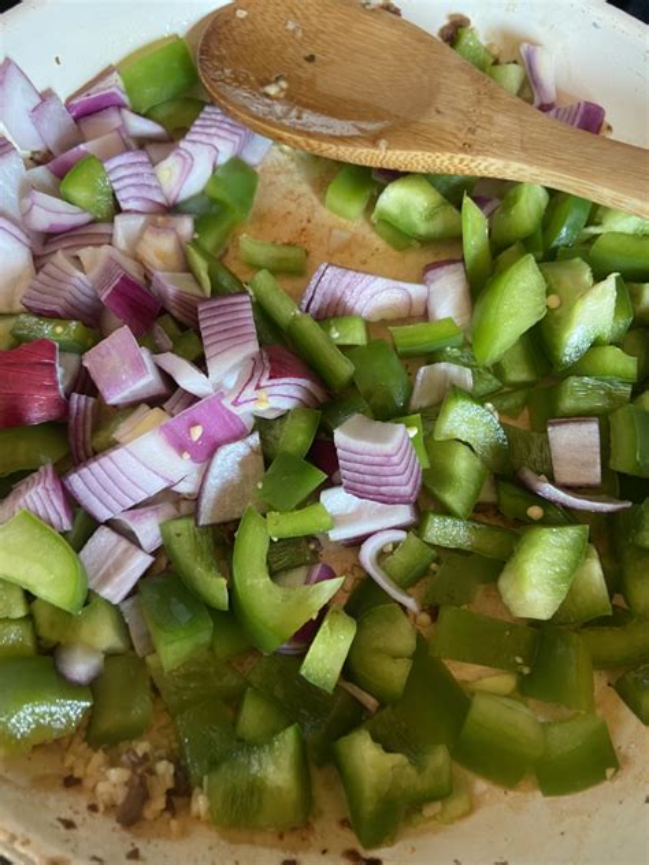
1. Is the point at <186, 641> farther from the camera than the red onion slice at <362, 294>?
No.
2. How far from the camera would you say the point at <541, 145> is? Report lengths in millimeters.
Around 363 millimetres.
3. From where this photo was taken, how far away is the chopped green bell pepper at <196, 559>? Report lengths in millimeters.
Around 326 millimetres.
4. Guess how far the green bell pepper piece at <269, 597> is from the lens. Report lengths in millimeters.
Around 319 millimetres.
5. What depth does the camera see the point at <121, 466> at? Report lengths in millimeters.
Around 330 millimetres.
